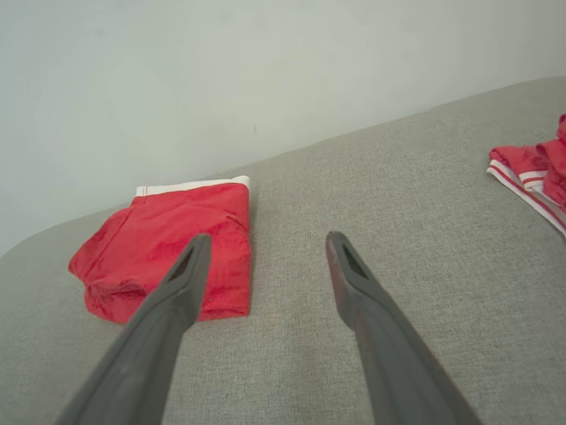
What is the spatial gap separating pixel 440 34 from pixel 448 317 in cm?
49.3

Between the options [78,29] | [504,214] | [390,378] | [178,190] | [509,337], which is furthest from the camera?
[78,29]

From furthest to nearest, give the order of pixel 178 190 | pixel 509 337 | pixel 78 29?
1. pixel 78 29
2. pixel 178 190
3. pixel 509 337

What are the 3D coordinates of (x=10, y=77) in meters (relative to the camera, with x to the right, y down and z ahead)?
(-0.529, -0.264, 0.549)

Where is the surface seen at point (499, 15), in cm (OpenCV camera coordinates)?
(34.0, -31.1, 46.3)

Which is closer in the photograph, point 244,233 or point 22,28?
point 244,233

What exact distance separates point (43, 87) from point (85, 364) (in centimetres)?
57.4

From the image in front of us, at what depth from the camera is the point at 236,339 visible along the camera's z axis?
212 mm

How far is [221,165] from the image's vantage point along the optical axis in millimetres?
643

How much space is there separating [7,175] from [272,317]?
2.738ft

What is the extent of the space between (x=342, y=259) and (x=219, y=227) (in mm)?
183

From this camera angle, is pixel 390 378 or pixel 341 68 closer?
pixel 390 378

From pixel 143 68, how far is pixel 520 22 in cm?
63.7

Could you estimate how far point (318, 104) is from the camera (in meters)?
0.559

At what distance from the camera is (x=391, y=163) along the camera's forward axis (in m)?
0.316

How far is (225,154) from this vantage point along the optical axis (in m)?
0.629

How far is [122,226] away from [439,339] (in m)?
0.299

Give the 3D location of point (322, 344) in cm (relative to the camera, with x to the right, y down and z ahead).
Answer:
(2.7, 8.9, 19.0)

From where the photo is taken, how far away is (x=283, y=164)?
40.9 cm

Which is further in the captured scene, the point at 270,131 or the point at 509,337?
the point at 270,131

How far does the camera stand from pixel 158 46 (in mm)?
513

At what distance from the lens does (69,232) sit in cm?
48.6

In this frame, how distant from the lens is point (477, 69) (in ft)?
1.672
